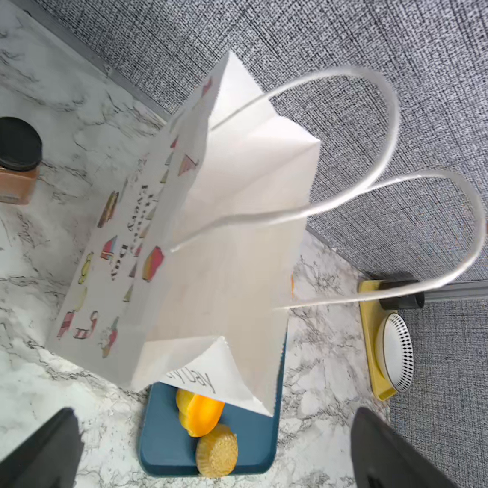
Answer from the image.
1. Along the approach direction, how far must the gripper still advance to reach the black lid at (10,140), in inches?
8.2 inches
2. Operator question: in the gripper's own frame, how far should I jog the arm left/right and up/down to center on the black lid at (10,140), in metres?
0.174 metres left / 0.060 metres up
